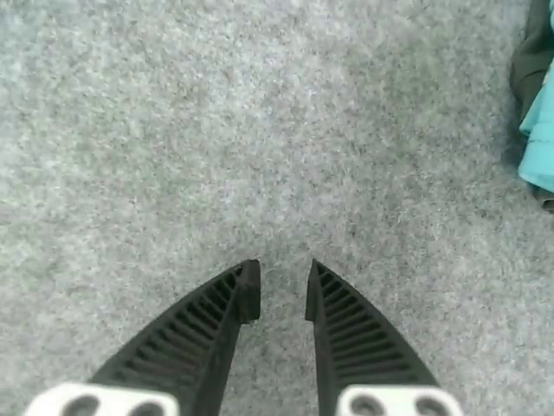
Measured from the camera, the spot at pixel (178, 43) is 13.6 cm away.
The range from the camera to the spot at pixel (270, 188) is 13.9 cm.
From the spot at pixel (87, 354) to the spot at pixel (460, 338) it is 13.2 cm.
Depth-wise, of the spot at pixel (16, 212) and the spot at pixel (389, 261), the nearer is the spot at pixel (16, 212).
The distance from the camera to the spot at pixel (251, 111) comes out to 14.0 cm.
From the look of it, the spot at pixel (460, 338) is 15.1 cm from the camera.
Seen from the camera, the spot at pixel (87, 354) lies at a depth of 12.3 cm.
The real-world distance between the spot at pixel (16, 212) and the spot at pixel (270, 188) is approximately 8.1 cm.
